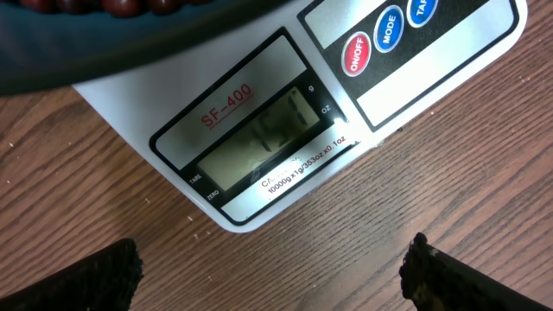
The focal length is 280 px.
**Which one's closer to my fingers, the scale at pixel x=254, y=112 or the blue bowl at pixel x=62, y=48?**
the scale

